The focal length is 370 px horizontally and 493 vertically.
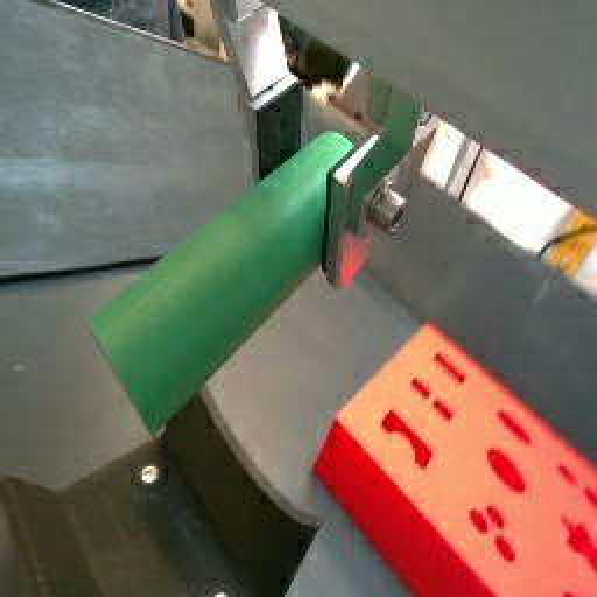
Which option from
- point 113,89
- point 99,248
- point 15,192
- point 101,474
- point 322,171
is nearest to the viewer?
point 322,171

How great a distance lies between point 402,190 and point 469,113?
0.55 m

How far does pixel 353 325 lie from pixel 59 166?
14.10 inches

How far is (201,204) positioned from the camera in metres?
0.46

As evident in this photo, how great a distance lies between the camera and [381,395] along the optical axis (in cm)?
32.0

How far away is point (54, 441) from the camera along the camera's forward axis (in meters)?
0.24

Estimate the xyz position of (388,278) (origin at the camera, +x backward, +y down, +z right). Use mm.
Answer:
(-591, -24, 157)

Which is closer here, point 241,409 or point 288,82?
point 288,82

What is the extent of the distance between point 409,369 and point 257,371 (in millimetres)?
152

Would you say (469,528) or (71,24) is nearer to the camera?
(469,528)

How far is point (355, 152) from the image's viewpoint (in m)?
0.11

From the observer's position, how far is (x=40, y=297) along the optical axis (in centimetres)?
31.2

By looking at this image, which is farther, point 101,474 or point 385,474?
point 385,474

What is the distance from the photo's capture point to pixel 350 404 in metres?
0.30

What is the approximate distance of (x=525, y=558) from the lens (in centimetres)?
25.7

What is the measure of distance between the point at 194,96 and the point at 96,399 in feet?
1.09

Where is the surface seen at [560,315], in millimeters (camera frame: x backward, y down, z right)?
(-468, 17, 350)

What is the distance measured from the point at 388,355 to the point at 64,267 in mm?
371

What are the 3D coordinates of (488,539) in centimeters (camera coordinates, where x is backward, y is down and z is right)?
(-25.5, 12.8, 13.9)

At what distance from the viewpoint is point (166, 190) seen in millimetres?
427

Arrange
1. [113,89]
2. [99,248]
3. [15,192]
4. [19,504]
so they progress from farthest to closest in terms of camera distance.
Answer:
[113,89] → [99,248] → [15,192] → [19,504]

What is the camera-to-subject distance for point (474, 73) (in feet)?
0.19

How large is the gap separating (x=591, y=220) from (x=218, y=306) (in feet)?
1.87
